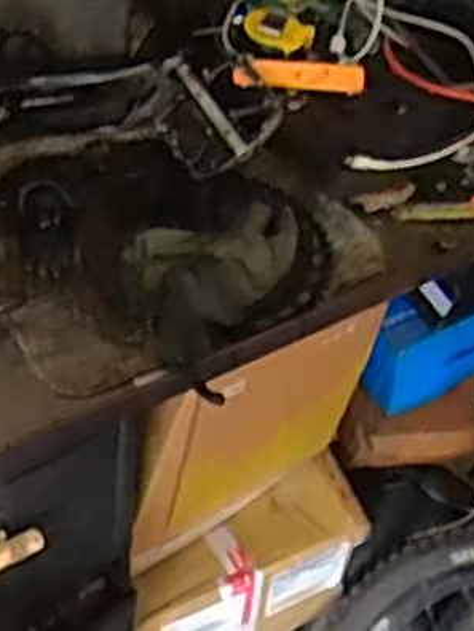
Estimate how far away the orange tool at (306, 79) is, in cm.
89.8
